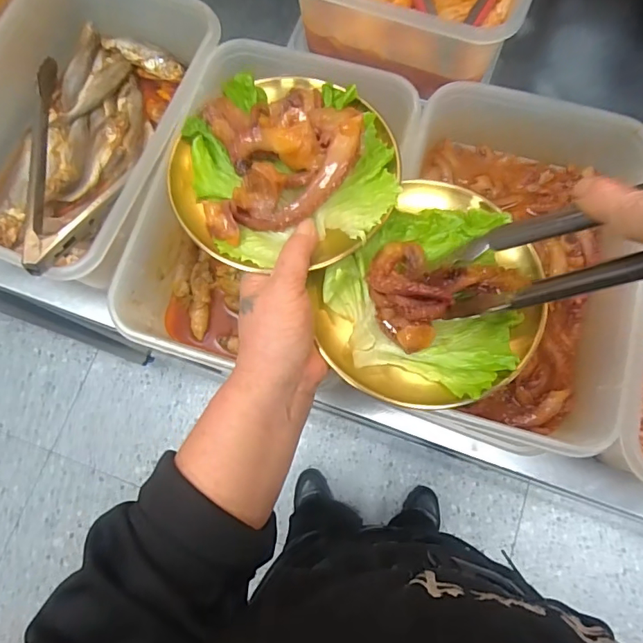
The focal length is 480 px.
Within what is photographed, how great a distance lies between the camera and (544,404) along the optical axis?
17.06 inches

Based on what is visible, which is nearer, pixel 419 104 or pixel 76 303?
pixel 419 104

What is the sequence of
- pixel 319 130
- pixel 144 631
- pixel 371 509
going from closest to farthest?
pixel 144 631 → pixel 319 130 → pixel 371 509

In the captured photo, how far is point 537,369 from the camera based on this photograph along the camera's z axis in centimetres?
44.5

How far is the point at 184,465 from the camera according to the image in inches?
11.22

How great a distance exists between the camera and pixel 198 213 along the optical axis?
0.349 metres

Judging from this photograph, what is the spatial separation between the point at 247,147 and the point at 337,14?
272 mm

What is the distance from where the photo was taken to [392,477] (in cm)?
122.5

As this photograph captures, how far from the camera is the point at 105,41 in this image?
0.537m

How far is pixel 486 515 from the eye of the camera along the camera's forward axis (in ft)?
3.944

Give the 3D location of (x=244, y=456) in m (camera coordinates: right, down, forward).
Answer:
(-0.046, 0.081, 0.284)

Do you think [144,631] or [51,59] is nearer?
[144,631]

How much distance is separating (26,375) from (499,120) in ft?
4.346

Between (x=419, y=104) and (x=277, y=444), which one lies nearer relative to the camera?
(x=277, y=444)

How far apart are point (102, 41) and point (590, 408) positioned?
2.066 feet

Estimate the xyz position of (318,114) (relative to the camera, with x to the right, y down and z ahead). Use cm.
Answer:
(-0.2, -14.6, 33.8)

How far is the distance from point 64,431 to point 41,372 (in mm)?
174

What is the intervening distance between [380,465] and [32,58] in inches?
42.58

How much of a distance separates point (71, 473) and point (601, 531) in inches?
53.70

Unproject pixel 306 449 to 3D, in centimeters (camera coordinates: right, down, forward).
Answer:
(-3.9, 33.5, 125.1)

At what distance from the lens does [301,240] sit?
317 mm

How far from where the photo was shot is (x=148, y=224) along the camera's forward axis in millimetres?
426

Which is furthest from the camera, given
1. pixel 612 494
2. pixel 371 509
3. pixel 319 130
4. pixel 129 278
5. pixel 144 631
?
pixel 371 509
